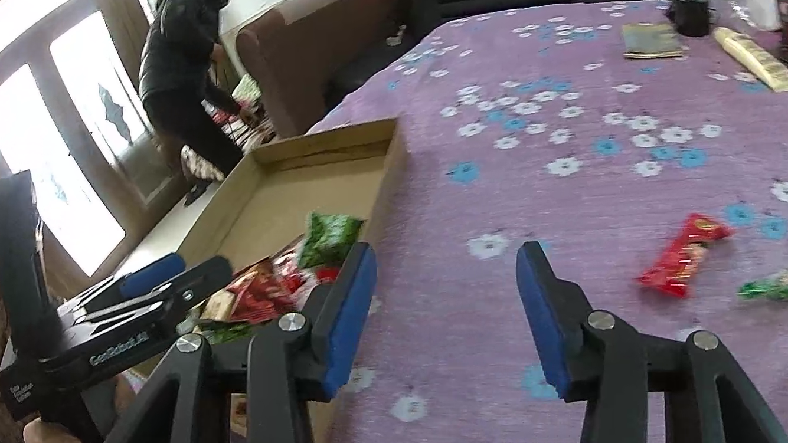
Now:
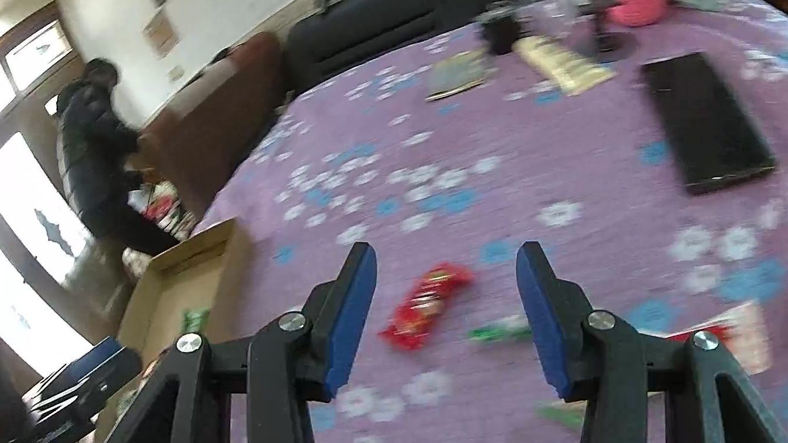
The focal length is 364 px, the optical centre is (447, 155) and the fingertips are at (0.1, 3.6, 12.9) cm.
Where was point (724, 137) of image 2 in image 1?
out of view
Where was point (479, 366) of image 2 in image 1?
[737, 323]
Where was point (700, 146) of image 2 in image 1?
out of view
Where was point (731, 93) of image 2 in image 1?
out of view
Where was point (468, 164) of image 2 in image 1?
[692, 126]
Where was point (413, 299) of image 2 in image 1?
[679, 244]
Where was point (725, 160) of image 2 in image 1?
out of view
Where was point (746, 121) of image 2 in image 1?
out of view
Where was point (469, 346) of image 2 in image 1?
[729, 302]
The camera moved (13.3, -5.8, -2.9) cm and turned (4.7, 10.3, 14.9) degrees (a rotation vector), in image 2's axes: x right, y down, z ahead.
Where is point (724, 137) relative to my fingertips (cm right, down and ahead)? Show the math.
In image 1: out of view, so can't triangulate
Depth ~ 20.6 cm
Right of the camera ~ 20.0 cm
Down from the camera ~ -1.3 cm
From the fingertips = (right, down, depth) - fingertips = (20.0, -1.3, 20.6) - (0.1, 3.6, 12.9) = (19.9, -4.9, 7.7) cm
Is that point where the fingertips would close? no
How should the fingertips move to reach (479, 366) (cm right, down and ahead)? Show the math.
In image 1: (737, 323)
Lens distortion: too large to triangulate
Depth ~ 18.1 cm
Right of the camera ~ 1.8 cm
Down from the camera ~ 12.0 cm
From the fingertips = (right, down, depth) - fingertips = (1.8, 12.0, 18.1) - (0.1, 3.6, 12.9) = (1.7, 8.4, 5.2) cm
Is that point where the fingertips would close? no
